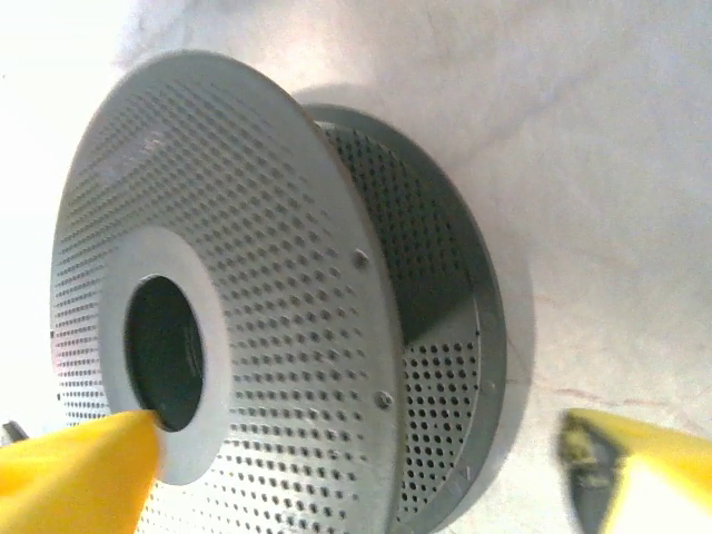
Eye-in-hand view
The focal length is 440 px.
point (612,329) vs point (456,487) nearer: Point (612,329)
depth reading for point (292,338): 10.6cm
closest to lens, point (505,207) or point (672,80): Point (672,80)
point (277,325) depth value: 10.9cm
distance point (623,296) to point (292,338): 9.2cm
